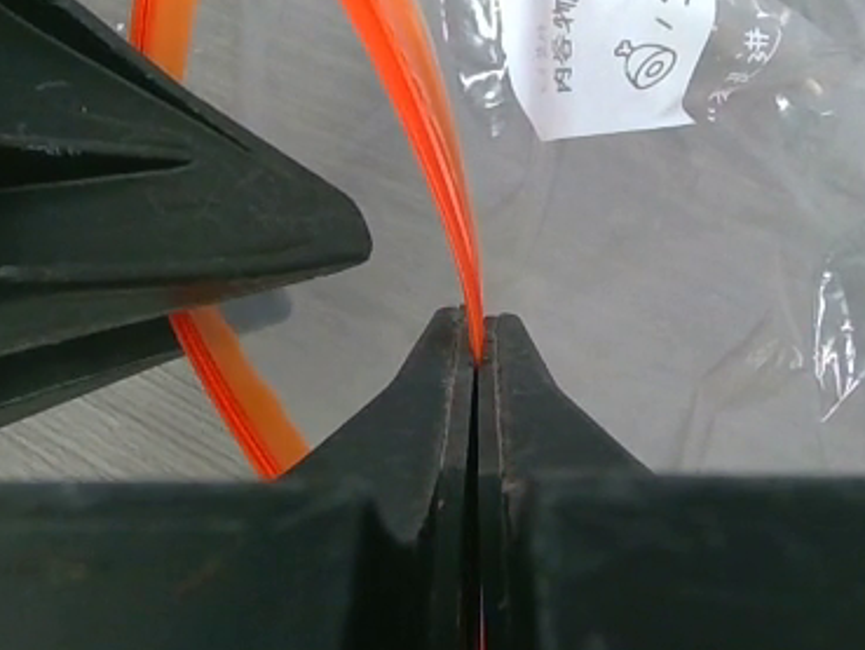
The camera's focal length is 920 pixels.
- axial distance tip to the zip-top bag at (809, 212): 0.12 meters
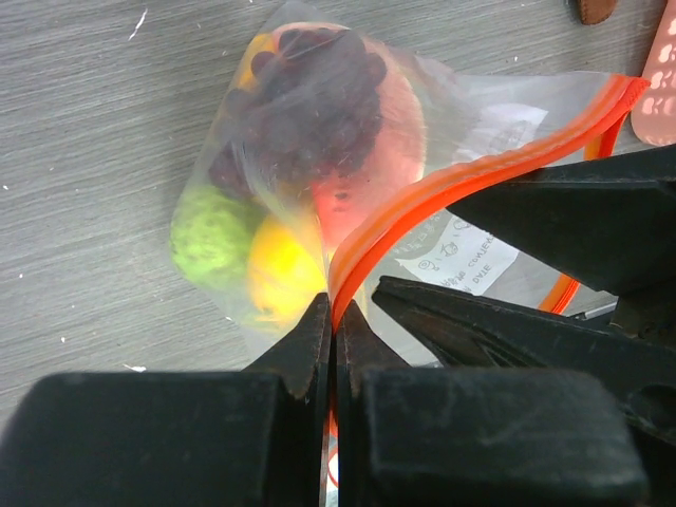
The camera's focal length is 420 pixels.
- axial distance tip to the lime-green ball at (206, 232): 0.16 meters
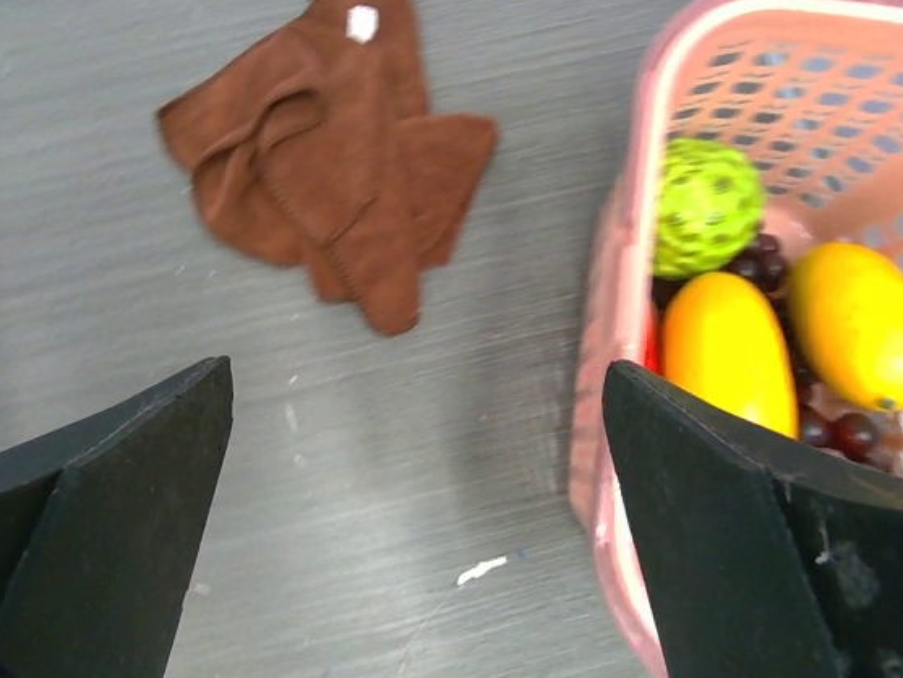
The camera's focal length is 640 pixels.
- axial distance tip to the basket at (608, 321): 0.09 meters
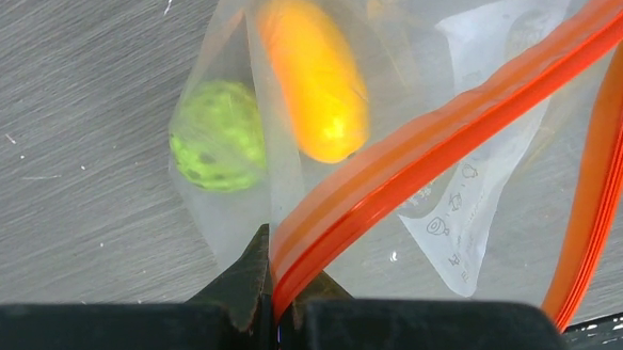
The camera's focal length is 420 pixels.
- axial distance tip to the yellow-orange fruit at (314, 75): 0.14 meters
